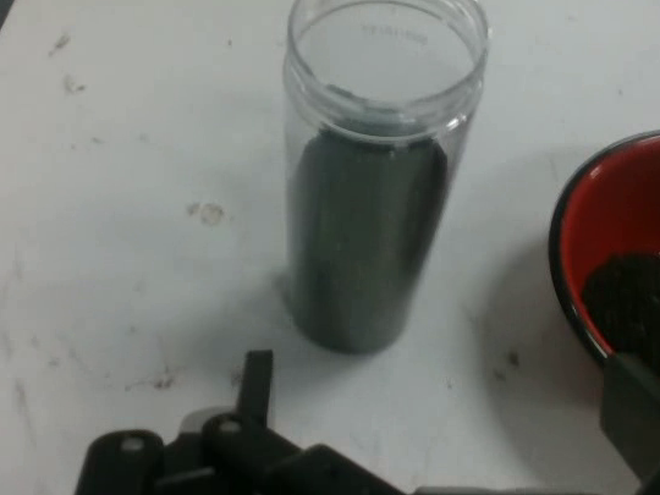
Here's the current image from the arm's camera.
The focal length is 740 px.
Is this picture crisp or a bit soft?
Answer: It looks a bit soft and grainy, without much fine detail.
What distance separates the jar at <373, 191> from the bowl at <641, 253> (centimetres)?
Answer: Just about 20.1 cm.
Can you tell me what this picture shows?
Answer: A clear, open-topped container with something dark inside stands on a marked white surface, with a red, black-rimmed bowl holding dark material at the right and black gripper parts along the bottom.
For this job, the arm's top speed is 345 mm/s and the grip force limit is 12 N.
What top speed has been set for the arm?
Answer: The arm's top speed is set to 345 mm/s.
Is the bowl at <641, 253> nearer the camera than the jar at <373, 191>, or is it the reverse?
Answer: That's the jar.
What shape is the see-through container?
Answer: It is a tall cylinder with a round open mouth.
